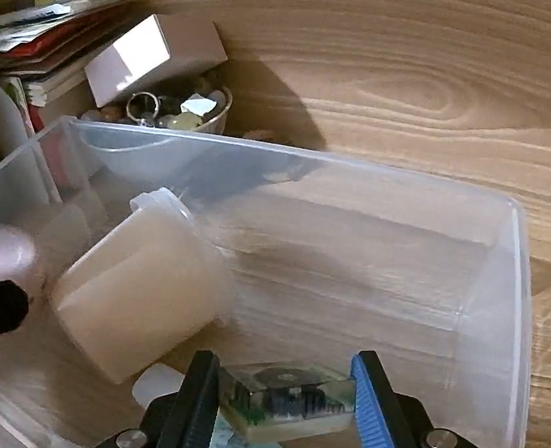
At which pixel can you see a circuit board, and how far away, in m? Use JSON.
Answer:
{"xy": [289, 402], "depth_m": 0.101}

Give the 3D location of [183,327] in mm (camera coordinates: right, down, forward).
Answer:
(-40, 43, 167)

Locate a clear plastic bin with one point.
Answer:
(519,287)

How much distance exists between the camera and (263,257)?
229 millimetres

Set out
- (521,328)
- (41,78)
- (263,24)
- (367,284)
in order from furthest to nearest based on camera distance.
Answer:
(263,24) → (41,78) → (367,284) → (521,328)

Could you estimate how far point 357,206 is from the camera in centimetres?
18.0

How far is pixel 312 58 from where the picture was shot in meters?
0.270

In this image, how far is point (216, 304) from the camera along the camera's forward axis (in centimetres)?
17.3

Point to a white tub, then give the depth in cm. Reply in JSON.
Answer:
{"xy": [144, 287], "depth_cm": 15.4}

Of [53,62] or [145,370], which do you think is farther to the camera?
[53,62]

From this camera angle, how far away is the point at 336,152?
0.308 meters

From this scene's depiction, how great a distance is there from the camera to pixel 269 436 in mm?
100

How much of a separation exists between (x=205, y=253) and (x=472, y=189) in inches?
4.45

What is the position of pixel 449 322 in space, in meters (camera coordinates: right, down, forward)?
(0.088, 0.048, 0.188)

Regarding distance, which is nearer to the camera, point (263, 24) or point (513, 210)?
point (513, 210)

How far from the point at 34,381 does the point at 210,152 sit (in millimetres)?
150

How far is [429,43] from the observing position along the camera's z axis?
0.233 meters

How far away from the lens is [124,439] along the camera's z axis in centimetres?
7.1

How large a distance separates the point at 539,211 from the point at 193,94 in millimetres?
258

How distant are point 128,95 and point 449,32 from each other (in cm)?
21.3
